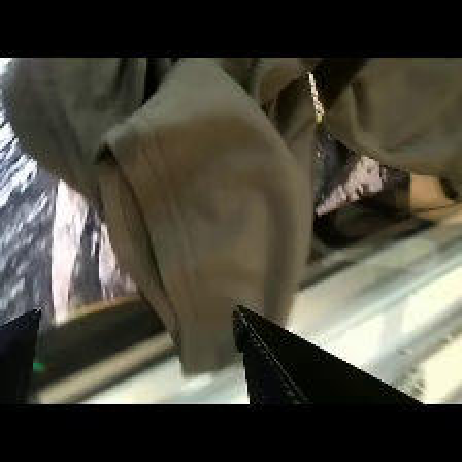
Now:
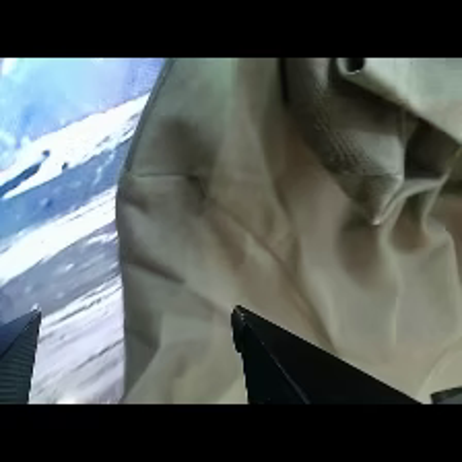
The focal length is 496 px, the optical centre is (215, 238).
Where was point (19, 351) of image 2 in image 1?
on the gripper
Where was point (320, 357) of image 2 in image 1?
on the gripper
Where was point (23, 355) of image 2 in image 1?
on the gripper
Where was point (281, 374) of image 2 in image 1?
on the gripper
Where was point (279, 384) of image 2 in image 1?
on the gripper
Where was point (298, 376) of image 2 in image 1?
on the gripper
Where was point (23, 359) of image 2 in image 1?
on the gripper
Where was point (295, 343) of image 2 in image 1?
on the gripper
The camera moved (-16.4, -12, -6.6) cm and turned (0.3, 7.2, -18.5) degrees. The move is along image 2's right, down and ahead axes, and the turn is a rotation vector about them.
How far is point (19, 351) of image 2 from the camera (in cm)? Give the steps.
Match in image 1: it moves with the camera, so can't triangulate
Depth ≈ 13.7 cm
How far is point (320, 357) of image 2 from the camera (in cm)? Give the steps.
Match in image 1: it moves with the camera, so can't triangulate
Depth ≈ 12.3 cm
